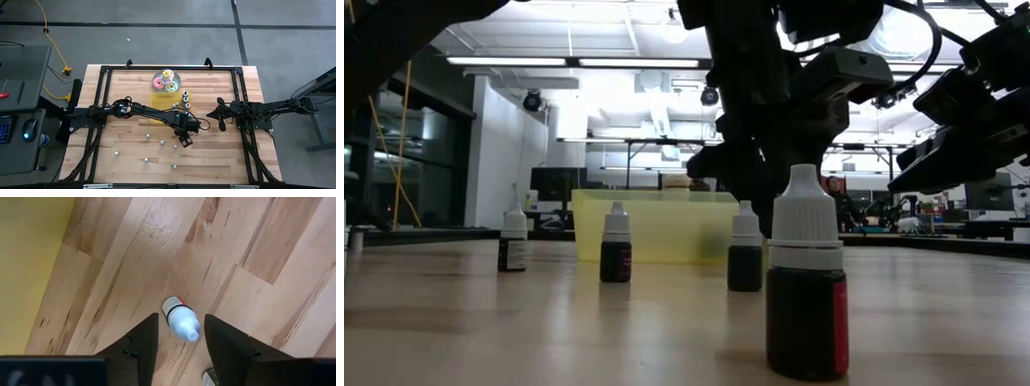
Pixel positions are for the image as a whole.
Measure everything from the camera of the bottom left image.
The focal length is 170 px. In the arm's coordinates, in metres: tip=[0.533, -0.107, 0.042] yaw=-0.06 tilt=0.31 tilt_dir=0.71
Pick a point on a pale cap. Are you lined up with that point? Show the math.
Pale cap: pixel (180, 323)
Going straight down, the gripper lands at: (185, 322)
Offset right in the image ≈ -0.007 m
Offset up in the image ≈ 0.004 m
Image right, in the arm's axes = (cos(yaw), sin(yaw)) = (cos(-0.06), sin(-0.06)) = (0.998, -0.060)
Image up, in the arm's axes = (-sin(yaw), cos(yaw)) = (0.060, 0.998)
Move = offset right × image right + offset up × image up = -0.007 × (0.998, -0.060) + 0.004 × (0.060, 0.998) = (-0.007, 0.004) m
Target = tip + move = (0.533, -0.107) + (-0.007, 0.004) = (0.526, -0.103) m
Distance to move = √((-0.007)² + 0.004²) = 0.008 m
Lined up (within 0.02 m)? 0.008 < 0.02, so yes
